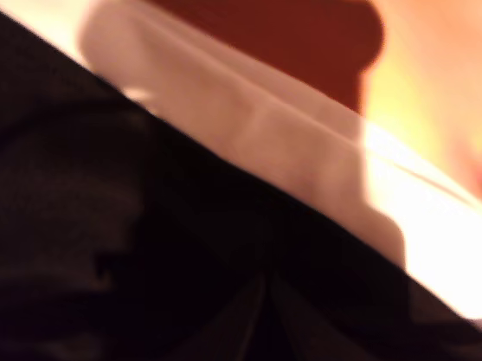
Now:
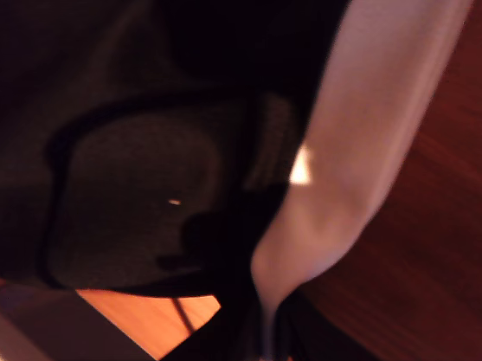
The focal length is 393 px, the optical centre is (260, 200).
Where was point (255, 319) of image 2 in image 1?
on the gripper
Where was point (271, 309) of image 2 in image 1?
on the gripper
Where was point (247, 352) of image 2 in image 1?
on the gripper
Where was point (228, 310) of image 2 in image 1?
on the gripper
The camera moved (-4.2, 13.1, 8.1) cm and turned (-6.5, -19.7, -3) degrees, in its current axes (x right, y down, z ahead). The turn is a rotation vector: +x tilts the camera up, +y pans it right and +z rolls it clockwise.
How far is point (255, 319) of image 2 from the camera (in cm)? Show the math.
In image 1: it moves with the camera, so can't triangulate
Depth ≈ 10.7 cm
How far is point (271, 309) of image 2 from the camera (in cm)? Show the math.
In image 1: it moves with the camera, so can't triangulate
Depth ≈ 11.5 cm
